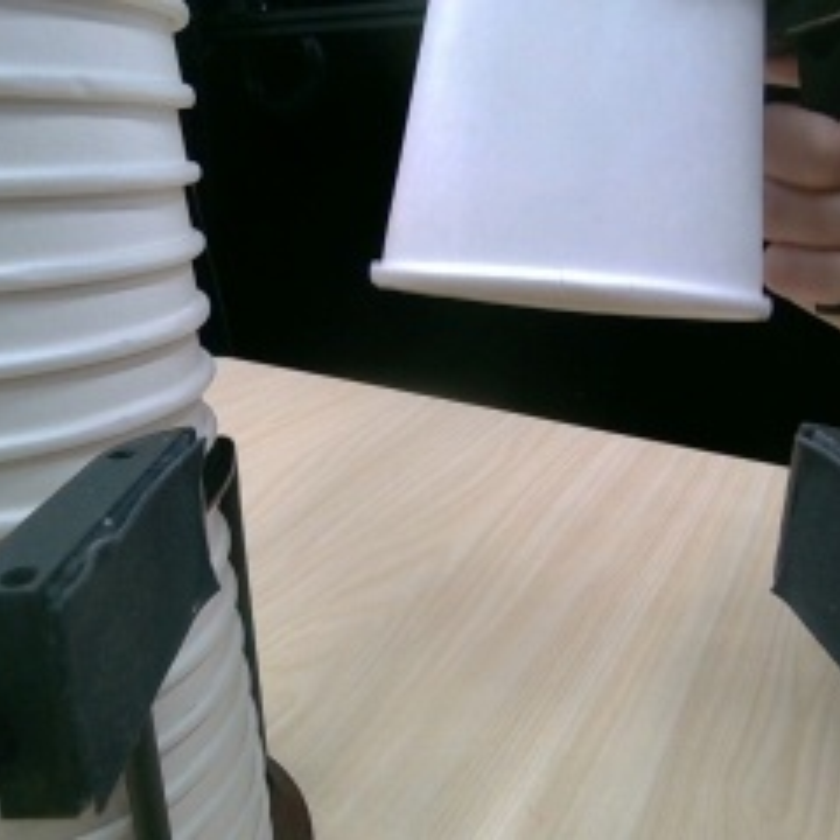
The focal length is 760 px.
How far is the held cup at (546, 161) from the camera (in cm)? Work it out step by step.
Physical size ≈ 7.0 cm
Edge pixels: (400, 161), (761, 161)
Size in pixels = 761 - 400 = 361 px
Depth = focal length * physical size / size in pixels = 760 * 7.0 / 361 = 14.7 cm
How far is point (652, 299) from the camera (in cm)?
13.4
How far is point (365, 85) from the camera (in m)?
1.212
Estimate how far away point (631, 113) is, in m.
0.134
